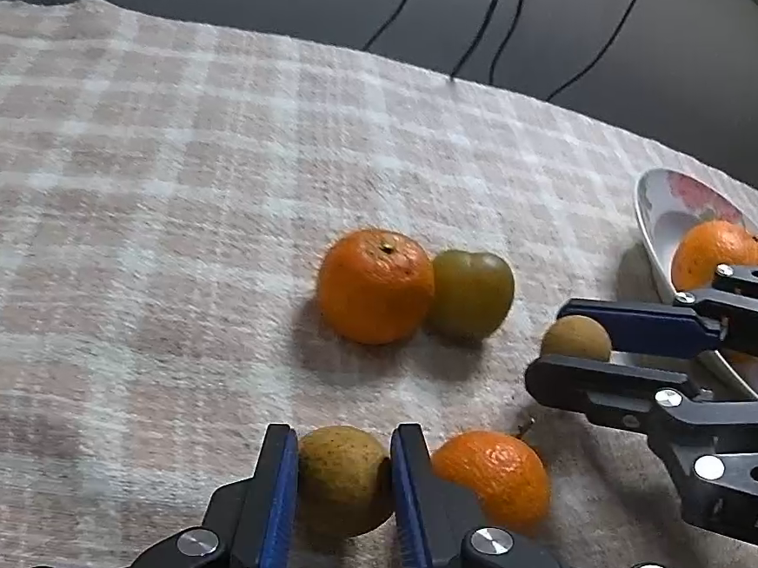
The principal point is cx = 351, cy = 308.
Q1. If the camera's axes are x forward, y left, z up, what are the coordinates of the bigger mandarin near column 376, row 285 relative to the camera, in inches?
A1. [6.4, -0.4, 0.2]

